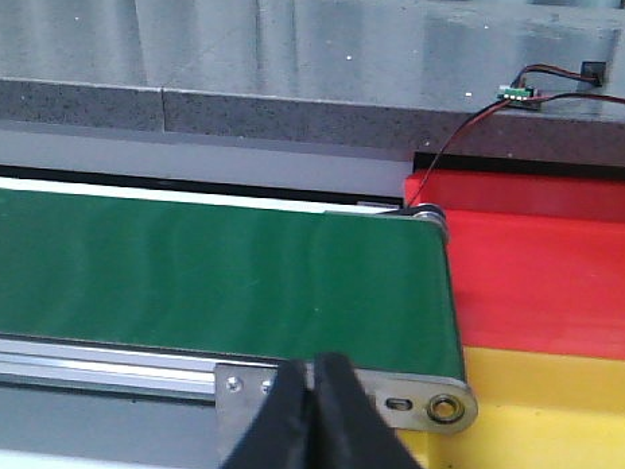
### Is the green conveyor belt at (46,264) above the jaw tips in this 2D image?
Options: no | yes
yes

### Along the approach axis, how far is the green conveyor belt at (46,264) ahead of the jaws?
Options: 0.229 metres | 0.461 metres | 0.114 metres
0.229 metres

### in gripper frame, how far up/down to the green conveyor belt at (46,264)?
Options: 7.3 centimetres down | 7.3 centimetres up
7.3 centimetres down

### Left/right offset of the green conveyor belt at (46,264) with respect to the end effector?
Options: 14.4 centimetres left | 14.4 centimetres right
14.4 centimetres left

